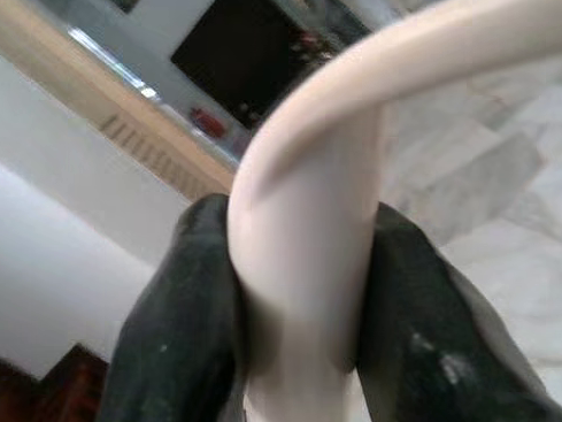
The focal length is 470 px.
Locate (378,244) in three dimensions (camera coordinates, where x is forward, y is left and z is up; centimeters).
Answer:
(7.5, -1.6, -0.5)

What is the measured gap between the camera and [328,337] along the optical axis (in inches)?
2.92

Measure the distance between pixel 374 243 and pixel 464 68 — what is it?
29 millimetres

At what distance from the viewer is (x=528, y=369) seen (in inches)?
2.82

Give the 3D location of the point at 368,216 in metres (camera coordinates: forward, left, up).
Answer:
(0.067, -0.012, -0.001)

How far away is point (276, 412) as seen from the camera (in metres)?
0.086

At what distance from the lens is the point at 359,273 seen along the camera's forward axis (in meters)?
0.070

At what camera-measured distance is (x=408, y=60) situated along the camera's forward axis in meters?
0.069

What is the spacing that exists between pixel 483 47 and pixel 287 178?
34 mm

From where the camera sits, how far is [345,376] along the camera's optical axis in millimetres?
85

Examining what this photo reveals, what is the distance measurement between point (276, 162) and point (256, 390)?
4.3 cm

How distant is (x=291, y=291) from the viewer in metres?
0.068

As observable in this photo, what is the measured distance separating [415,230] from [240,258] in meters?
0.030

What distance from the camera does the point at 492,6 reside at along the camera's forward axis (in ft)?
0.214

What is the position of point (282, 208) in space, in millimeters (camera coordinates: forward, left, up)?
(61, 0, 0)

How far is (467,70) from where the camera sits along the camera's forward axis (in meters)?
0.070
